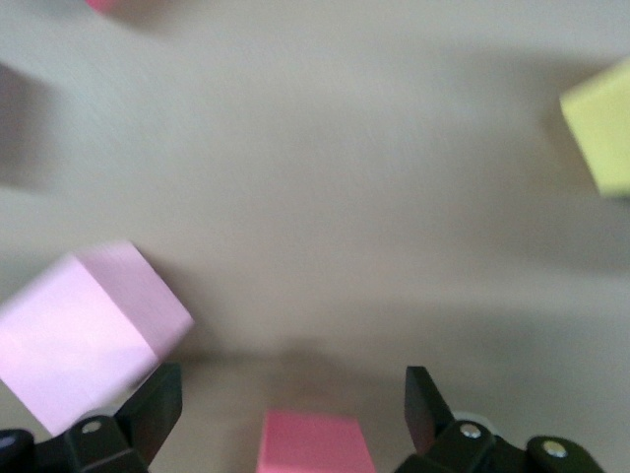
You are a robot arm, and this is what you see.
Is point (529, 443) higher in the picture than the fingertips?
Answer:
no
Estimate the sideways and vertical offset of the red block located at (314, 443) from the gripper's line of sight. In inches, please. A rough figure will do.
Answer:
right 0 inches; down 2 inches
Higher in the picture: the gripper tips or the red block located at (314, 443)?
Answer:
the gripper tips
